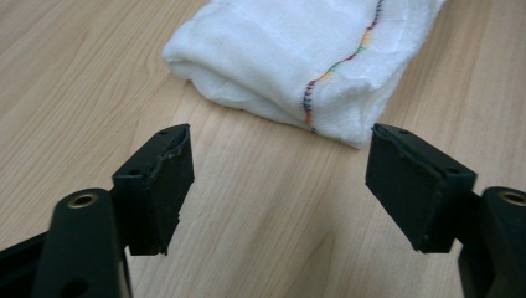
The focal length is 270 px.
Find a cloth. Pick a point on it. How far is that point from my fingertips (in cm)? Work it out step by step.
Where the fingertips would meet: at (275, 137), depth ≈ 10.8 cm
Cloth: at (297, 61), depth ≈ 14.2 cm
Forward = object depth − fingertip depth = 14.2 − 10.8 = 3.4 cm
Right of the fingertips ≈ 1.3 cm
Down from the fingertips ≈ -4.2 cm
Distance = √(forward² + right² + down²) = √(3.4² + 1.3² + (-4.2)²) = 5.6 cm
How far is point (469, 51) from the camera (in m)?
0.166
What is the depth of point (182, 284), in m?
0.129
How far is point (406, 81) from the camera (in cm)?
16.2
